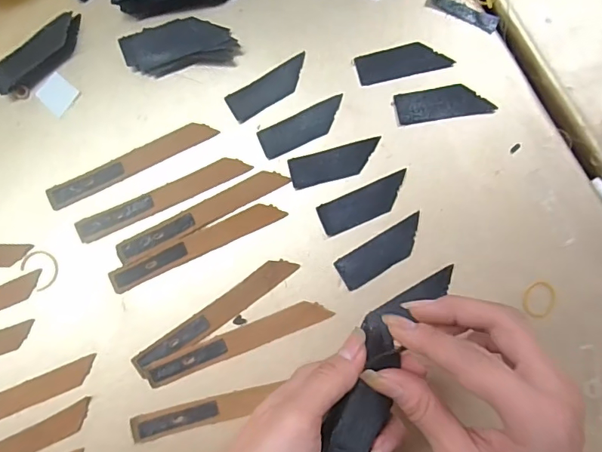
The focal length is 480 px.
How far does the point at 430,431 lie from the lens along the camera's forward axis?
23.6cm

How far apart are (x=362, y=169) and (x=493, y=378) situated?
17.0 cm

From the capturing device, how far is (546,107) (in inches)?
13.42

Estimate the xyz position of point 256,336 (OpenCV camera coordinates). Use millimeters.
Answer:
(-30, 75, 329)

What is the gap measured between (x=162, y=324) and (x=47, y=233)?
0.108m

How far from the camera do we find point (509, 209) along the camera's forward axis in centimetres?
33.2

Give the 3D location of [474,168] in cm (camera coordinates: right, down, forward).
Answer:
(12.0, -4.0, 33.7)

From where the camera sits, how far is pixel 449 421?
236mm

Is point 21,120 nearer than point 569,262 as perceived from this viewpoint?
No

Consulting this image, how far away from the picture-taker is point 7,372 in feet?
1.092

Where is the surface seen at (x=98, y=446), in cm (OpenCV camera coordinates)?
(-13.6, 14.8, 32.4)

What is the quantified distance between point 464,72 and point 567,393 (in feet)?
0.729

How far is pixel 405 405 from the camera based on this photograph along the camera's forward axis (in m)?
0.241

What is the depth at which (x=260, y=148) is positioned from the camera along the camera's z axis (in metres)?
0.346

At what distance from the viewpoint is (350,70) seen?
0.352 meters

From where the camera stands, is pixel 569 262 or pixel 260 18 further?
pixel 260 18

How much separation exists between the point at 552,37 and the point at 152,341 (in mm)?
352

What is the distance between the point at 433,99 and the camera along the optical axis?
34.5 centimetres

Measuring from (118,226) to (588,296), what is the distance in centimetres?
32.2

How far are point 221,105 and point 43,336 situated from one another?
206 millimetres

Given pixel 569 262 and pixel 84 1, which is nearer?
pixel 569 262
